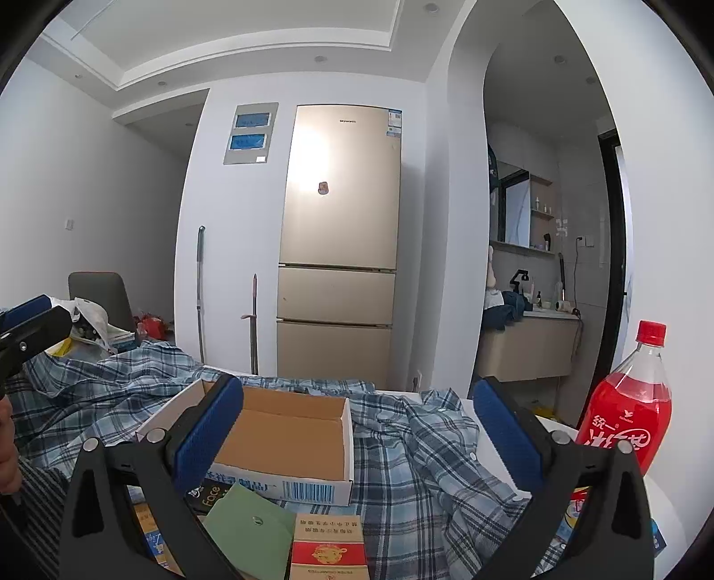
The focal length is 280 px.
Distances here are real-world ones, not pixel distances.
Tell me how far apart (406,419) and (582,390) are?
1.91 meters

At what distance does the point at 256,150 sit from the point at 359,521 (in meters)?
1.99

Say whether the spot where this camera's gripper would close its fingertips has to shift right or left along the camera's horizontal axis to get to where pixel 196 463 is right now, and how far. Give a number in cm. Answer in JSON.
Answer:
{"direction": "left", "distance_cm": 4.7}

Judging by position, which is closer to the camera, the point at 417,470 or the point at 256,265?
the point at 417,470

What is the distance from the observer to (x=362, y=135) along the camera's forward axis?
1138mm

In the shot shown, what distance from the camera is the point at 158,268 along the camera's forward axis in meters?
2.79

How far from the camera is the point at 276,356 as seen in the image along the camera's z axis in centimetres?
174.1

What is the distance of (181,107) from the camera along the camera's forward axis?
5.648 feet

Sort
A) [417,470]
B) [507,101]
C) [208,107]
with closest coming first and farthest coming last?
[417,470] < [507,101] < [208,107]

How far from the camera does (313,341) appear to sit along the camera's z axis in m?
1.23

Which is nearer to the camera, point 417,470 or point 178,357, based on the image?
point 417,470

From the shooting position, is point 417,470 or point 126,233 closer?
point 417,470

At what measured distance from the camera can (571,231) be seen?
1606 mm

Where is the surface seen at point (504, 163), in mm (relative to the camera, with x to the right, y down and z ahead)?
(1128, -1026, 1681)

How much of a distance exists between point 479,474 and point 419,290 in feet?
5.04

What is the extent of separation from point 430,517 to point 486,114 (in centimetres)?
242.3

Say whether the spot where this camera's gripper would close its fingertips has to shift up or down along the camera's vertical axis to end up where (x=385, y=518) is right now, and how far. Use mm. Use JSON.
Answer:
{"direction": "down", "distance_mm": 178}

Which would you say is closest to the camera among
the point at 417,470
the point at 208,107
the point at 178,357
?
the point at 417,470

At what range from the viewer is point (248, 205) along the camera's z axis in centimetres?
164.1

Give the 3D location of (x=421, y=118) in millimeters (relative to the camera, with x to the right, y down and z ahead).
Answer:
(477, -1296, 1639)

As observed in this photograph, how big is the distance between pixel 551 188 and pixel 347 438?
2394mm

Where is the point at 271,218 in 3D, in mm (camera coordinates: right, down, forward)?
(-539, -509, 1656)

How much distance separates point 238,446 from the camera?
29.0 cm

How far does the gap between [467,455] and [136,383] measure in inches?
20.49

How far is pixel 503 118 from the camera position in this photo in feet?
5.39

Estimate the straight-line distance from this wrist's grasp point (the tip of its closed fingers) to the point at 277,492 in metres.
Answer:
0.19

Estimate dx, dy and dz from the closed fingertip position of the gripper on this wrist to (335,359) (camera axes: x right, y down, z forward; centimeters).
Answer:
(-9.4, 24.9, 111.7)
